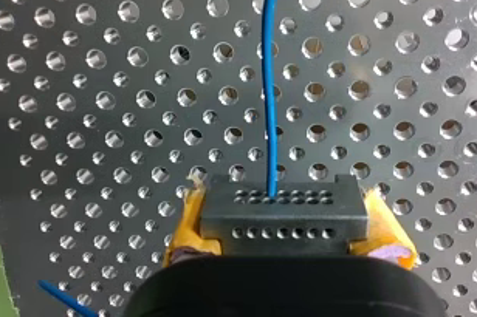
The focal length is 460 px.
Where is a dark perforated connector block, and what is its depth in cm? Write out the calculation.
Location: (307, 221)
Edges: (201, 216), (366, 214)
Size in pixels = √((366 − 201)² + (216 − 214)²) = 165 px
Physical size ≈ 4.0 cm
Distance = focal length × physical size / size in pixels = 460 × 4.0 / 165 = 11.2 cm
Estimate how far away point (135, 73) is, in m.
0.217
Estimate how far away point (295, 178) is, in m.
0.230
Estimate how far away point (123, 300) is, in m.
0.271
